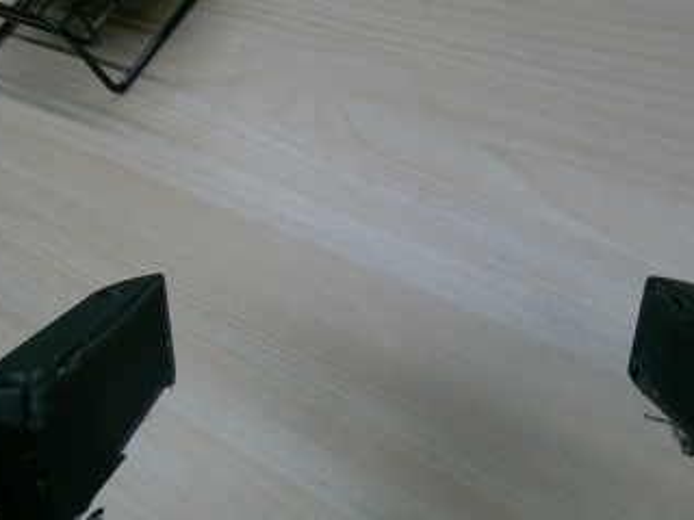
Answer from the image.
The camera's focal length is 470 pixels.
<question>Which has the larger depth value, the point at [541, 427] or the point at [358, 293]?</question>
<answer>point at [358, 293]</answer>
<question>Estimate the camera's range to the point at [404, 339]. Use cm.</question>
<answer>17.4</answer>
<question>Determine whether the point at [187, 271] is positioned at a distance of less than 10 centimeters from the camera. Yes or no?</question>
<answer>No</answer>
<question>From the camera's point of view, is the point at [59, 228] more than 10 centimeters away? Yes or no?</question>
<answer>Yes</answer>
<question>whats closer to the camera the point at [419, 423] or the point at [103, 356]</question>
<answer>point at [103, 356]</answer>
<question>Any idea how far the point at [404, 339] is from the point at [103, 356]? Use cm.</question>
<answer>12.0</answer>
<question>Measure how far the point at [358, 293] and the point at [419, 423] are from each other. Use cm.</question>
<answer>5.3</answer>
